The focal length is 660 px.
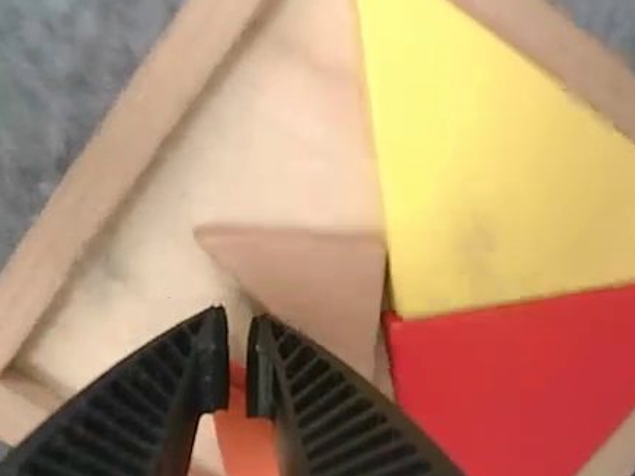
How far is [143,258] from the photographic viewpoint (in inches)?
5.08

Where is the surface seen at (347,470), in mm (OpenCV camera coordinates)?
(4, 31, 90)

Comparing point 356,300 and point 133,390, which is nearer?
point 133,390

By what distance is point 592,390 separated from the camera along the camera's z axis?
13.6 cm

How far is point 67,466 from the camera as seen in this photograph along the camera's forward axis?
0.086 metres

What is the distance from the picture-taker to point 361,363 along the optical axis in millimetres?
135

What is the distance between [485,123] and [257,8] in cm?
4.6

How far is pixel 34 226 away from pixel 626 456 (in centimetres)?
12.4

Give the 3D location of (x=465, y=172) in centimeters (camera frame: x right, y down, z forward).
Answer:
(2.7, -1.2, 12.6)

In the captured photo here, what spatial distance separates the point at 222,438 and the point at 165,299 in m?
0.031

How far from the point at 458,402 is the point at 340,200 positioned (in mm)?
46

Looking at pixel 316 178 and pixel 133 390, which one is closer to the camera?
pixel 133 390

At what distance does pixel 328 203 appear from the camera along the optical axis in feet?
0.421

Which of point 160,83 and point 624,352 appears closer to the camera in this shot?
point 160,83

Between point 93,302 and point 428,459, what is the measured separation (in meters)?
0.073

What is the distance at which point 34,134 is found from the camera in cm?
12.0

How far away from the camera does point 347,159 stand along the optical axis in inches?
5.00

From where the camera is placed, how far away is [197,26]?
11.2 centimetres

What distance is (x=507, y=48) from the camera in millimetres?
121

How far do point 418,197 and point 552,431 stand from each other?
0.054 meters

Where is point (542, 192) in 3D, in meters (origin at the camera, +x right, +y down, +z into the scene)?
(0.042, -0.008, 0.128)
